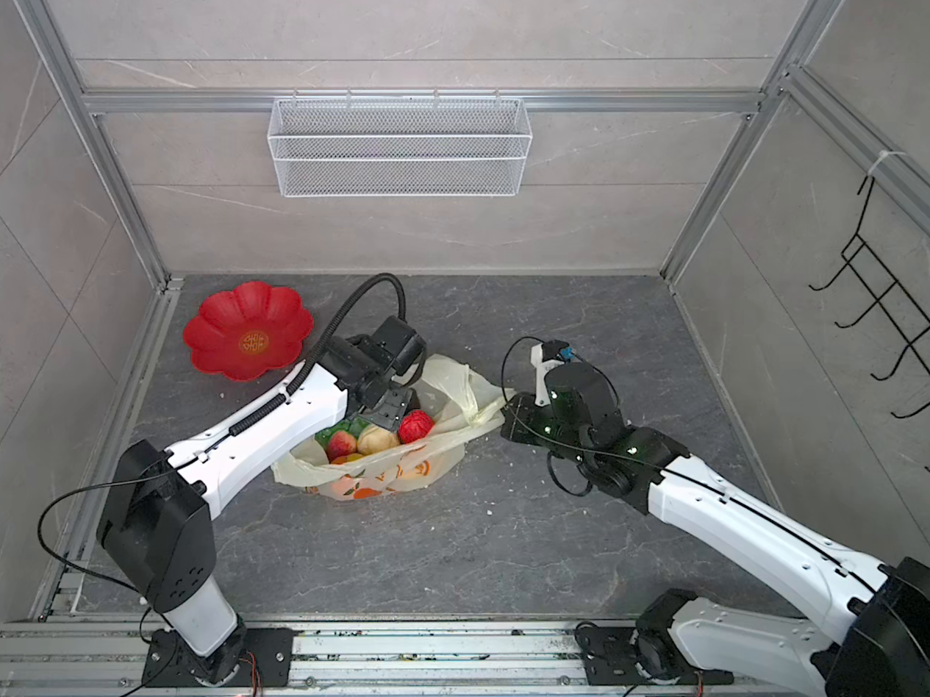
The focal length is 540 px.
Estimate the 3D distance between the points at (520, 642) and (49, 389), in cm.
82.8
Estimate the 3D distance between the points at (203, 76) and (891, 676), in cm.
109.6
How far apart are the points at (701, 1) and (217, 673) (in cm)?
117.0
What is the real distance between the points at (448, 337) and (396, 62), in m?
0.53
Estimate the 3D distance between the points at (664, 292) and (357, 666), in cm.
100.4
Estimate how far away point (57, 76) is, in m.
0.87
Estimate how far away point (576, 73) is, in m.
0.90
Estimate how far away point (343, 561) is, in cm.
84.1
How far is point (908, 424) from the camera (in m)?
0.71
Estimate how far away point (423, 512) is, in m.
0.89
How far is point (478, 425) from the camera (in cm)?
77.9
